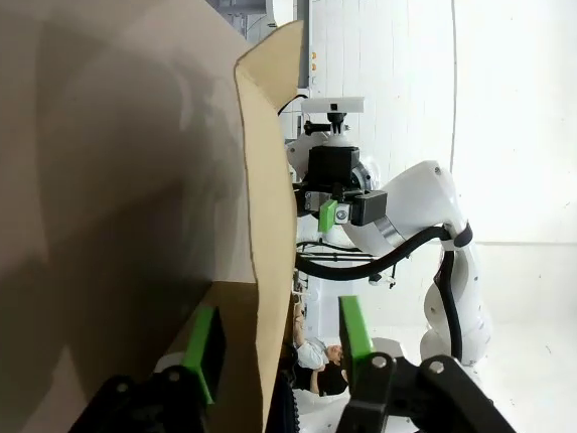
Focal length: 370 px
what depth is the point at (207, 209) at
(in centimetres) Digits only.
Answer:
34
Measure the straight-line distance from the point at (528, 71) to the point at (94, 65). (in centimetres) Digits only.
Answer:
457
Quick one: depth of the point at (528, 71)? (in centimetres) Digits only.
Answer:
334
